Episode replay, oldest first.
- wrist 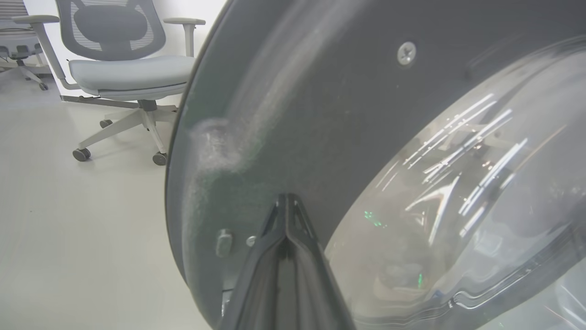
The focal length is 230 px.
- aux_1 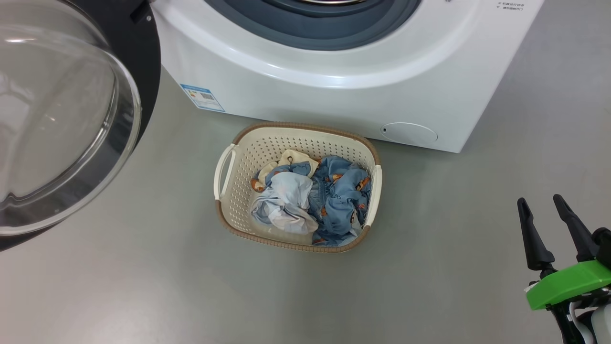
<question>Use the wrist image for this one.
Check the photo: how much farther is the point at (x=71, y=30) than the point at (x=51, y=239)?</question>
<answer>Around 27.7 centimeters</answer>
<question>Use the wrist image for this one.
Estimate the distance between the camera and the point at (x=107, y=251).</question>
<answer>Around 60.6 centimeters</answer>
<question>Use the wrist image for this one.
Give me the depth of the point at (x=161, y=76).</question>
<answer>Around 83.0 centimeters</answer>
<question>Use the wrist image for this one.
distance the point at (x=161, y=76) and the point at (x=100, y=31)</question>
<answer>Around 43.7 centimeters</answer>
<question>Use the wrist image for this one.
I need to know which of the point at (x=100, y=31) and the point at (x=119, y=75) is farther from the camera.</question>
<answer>The point at (x=100, y=31)</answer>
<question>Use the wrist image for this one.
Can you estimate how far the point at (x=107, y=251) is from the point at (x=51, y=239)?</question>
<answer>Around 18.2 centimeters</answer>
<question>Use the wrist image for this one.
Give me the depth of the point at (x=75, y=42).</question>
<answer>Around 91.1 centimeters</answer>
